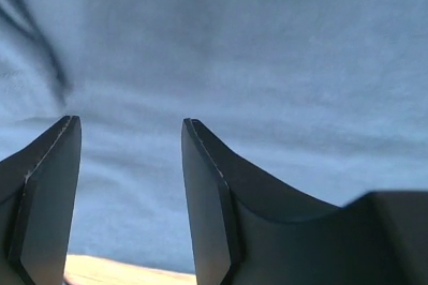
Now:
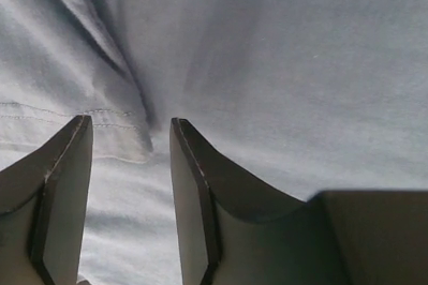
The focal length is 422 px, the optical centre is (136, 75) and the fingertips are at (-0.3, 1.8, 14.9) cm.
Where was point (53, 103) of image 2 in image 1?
out of view
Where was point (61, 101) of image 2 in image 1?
out of view
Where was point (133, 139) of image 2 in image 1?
[46, 95]
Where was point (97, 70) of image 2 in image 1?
[6, 34]
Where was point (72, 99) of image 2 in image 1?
out of view
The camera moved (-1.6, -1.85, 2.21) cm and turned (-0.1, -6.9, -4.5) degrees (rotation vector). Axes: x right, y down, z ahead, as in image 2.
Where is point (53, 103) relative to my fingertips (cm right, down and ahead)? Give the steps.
In image 1: out of view, so can't triangulate
Estimated depth: about 17.1 cm
Right of the camera = (x - centre x) * depth / focal length = (53 - 136) * 17.1 / 422 = -3.4 cm
Down from the camera = (y - centre y) * depth / focal length = (103 - 75) * 17.1 / 422 = 1.1 cm
Offset = (right, down, depth) - fingertips = (-3.4, 1.1, 17.1) - (-0.3, 1.8, 14.9) = (-3.1, -0.7, 2.2) cm
Is that point where the fingertips would close? no
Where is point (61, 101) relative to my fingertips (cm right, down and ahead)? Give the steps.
In image 1: out of view, so can't triangulate
Estimated depth: about 16.9 cm
Right of the camera = (x - centre x) * depth / focal length = (61 - 136) * 16.9 / 422 = -3.0 cm
Down from the camera = (y - centre y) * depth / focal length = (101 - 75) * 16.9 / 422 = 1.0 cm
Offset = (right, down, depth) - fingertips = (-3.0, 1.0, 16.9) - (-0.3, 1.8, 14.9) = (-2.7, -0.8, 2.0) cm
Is that point where the fingertips would close? no
